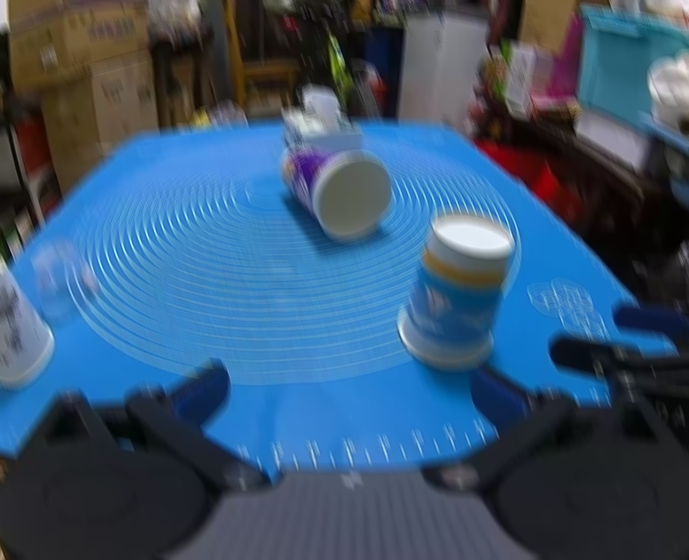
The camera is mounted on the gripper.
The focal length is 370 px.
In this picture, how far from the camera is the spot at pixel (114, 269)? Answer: Approximately 302 mm.
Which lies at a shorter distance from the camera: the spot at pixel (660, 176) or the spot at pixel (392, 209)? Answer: The spot at pixel (392, 209).
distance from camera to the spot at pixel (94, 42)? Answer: Approximately 712 mm.
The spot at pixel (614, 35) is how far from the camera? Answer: Approximately 527 mm.
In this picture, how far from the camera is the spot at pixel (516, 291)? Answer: Approximately 297 mm.
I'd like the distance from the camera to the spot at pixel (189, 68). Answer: Approximately 1489 mm.
